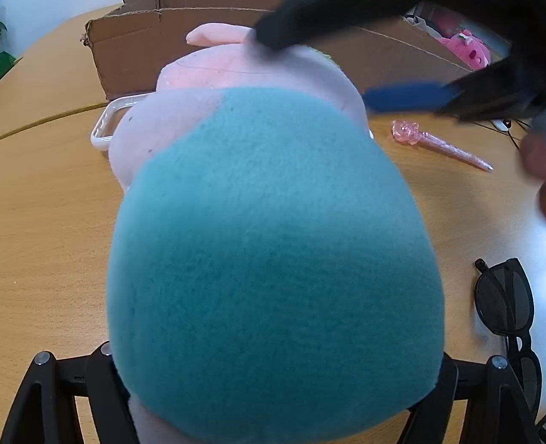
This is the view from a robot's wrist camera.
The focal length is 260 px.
Prompt: How far from the camera would you say point (480, 203) is? Tell me briefly.
Response: 0.203m, roughly.

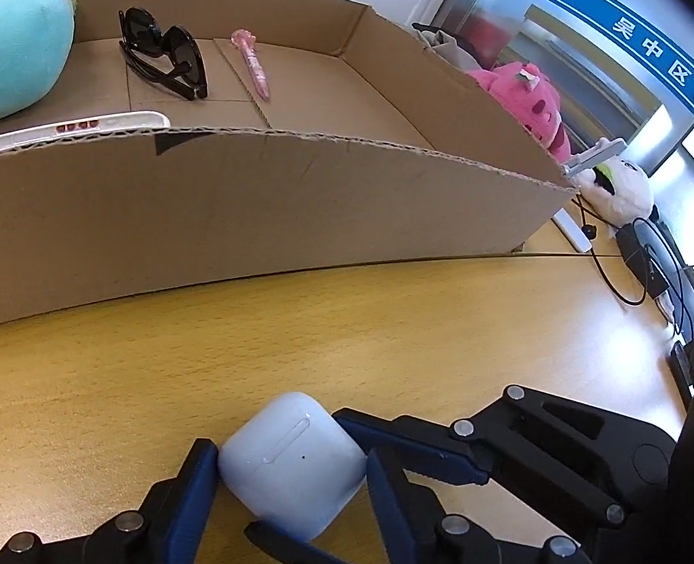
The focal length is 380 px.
Prompt: How far from the camera would you say point (403, 427) is? Tell me briefly.
Response: 0.123m, roughly.

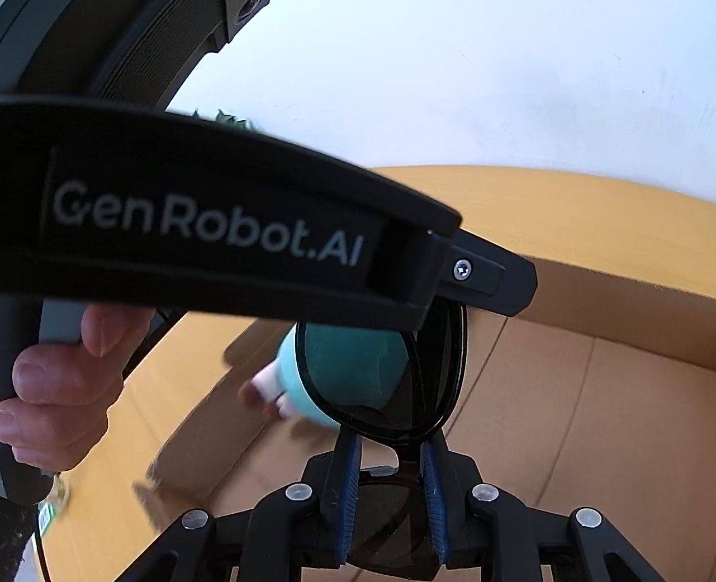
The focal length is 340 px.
Prompt: How far from the camera would you say point (561, 504) is? Tell me briefly.
Response: 0.176m, roughly.

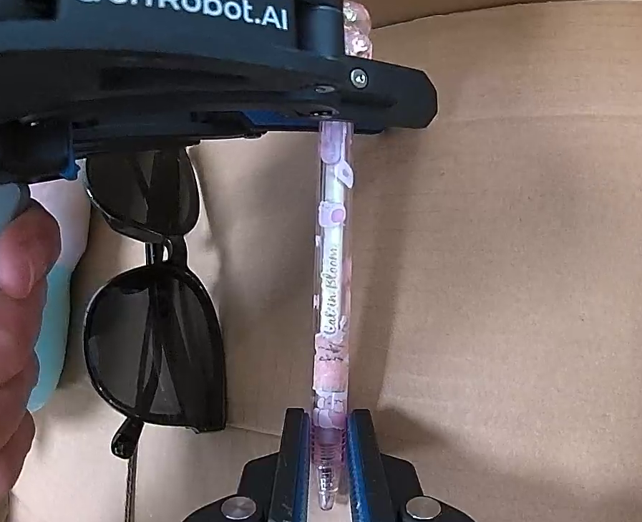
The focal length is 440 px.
Prompt: How far from the camera would you say point (290, 468) is? Tell me briefly.
Response: 0.089m, roughly.

